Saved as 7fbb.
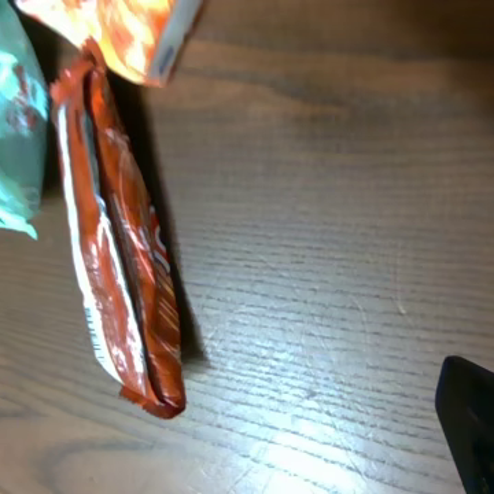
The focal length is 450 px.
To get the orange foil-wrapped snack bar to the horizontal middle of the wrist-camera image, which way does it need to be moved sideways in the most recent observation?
right
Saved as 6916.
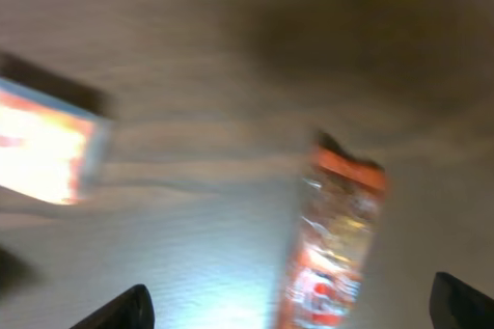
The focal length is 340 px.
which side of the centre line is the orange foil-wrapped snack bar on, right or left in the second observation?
right
